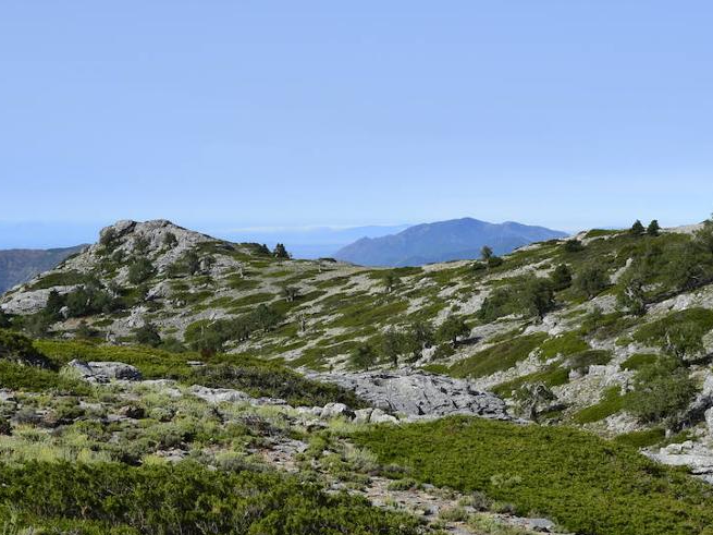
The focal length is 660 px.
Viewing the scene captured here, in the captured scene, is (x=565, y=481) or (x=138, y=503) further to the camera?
(x=565, y=481)

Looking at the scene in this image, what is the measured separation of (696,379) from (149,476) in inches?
2665

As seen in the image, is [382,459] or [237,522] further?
[382,459]

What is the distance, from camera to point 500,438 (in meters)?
24.9

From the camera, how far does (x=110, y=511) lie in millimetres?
13044

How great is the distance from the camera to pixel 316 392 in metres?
35.1

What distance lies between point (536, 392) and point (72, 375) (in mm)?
56604

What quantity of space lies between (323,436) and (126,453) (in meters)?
7.67

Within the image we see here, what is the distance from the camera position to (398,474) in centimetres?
2011

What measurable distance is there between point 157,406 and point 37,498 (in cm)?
1147

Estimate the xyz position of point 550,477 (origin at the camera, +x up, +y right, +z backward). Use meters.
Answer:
(-6.56, 5.89, -20.86)

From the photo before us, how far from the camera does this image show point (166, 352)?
4244cm

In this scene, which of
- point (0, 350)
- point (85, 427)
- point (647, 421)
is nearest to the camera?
point (85, 427)

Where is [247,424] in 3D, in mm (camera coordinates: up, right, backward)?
(-5801, -4069, -23694)

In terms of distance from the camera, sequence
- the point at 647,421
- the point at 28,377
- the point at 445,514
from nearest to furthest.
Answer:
the point at 445,514, the point at 28,377, the point at 647,421

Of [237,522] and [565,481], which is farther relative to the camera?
[565,481]

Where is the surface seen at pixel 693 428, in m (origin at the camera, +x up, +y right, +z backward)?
(-15.01, 30.55, -63.61)

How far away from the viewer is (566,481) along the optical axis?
818 inches

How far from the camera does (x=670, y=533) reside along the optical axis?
16.7 metres

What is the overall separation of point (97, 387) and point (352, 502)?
1561 centimetres

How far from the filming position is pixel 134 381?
3042cm

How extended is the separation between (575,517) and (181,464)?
10315mm

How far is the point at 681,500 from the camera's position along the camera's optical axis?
65.7 feet
